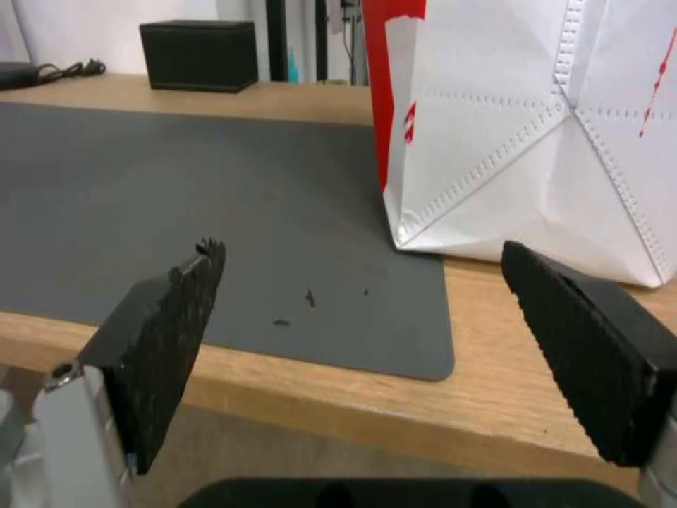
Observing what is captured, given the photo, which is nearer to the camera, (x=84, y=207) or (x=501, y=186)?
(x=501, y=186)

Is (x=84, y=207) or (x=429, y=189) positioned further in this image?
(x=84, y=207)

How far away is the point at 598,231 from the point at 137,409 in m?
0.28

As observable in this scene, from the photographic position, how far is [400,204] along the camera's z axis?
0.880ft

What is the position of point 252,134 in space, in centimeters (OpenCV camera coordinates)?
(-13.0, -12.9, 49.8)

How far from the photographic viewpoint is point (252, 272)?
10.45 inches

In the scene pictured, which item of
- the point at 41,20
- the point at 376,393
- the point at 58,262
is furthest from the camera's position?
the point at 41,20

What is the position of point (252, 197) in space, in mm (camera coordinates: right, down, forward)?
(-92, -42, 354)

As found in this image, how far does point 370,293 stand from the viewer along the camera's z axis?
24.8 cm

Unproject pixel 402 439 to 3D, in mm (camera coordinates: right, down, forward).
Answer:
(35, 79, 190)

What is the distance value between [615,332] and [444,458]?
133 mm

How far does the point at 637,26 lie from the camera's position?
0.19m

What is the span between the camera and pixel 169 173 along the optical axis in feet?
1.31

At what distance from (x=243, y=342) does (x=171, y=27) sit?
650 mm

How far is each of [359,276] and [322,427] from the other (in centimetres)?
9.3

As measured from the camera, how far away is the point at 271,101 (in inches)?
24.97

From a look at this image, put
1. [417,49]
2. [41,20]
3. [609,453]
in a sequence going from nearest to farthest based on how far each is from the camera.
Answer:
[609,453]
[417,49]
[41,20]

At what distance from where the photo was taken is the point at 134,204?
13.59 inches

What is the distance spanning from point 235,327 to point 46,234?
0.22 meters

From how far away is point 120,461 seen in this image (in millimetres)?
68

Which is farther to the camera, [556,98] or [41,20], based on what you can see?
[41,20]

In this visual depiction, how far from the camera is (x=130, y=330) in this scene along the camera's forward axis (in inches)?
2.97
